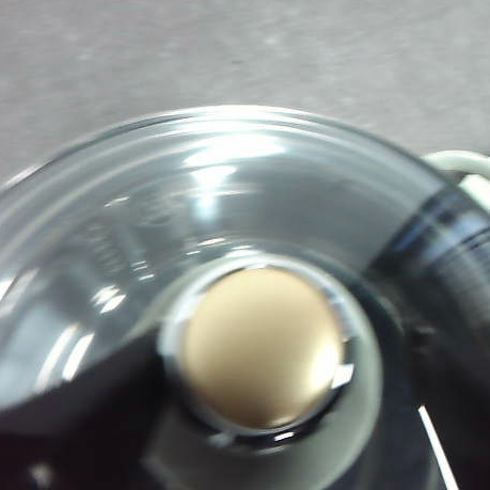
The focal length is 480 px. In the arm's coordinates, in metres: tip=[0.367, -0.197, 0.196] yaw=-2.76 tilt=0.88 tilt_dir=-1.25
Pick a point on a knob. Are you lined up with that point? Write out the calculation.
Knob: at (262, 346)
Going straight down, the gripper lands at: (290, 332)
Offset right in the image ≈ -0.009 m
Offset up in the image ≈ -0.008 m
Image right, in the arm's axes = (cos(yaw), sin(yaw)) = (cos(-2.76), sin(-2.76)) = (-0.928, -0.372)
Image up, in the arm's axes = (-sin(yaw), cos(yaw)) = (0.372, -0.928)
Move = offset right × image right + offset up × image up = -0.009 × (-0.928, -0.372) + (-0.008) × (0.372, -0.928) = (0.005, 0.011) m
Goal = tip + move = (0.367, -0.197) + (0.005, 0.011) = (0.372, -0.186) m
Distance to move = √(0.005² + 0.011²) = 0.012 m
Lined up (within 0.02 m)? 0.012 < 0.02, so yes
